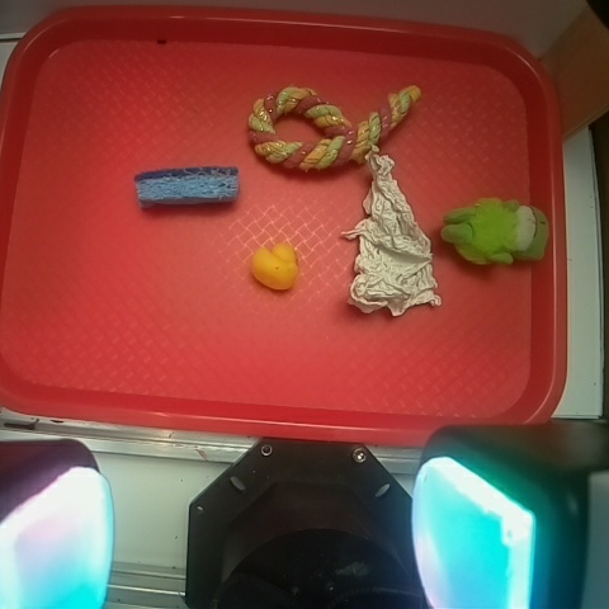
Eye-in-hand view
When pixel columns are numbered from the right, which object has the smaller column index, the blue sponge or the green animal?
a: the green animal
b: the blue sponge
a
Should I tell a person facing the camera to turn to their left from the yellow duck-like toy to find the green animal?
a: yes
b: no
a
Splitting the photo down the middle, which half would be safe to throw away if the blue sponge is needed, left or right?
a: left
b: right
b
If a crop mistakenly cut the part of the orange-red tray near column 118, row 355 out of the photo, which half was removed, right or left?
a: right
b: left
b
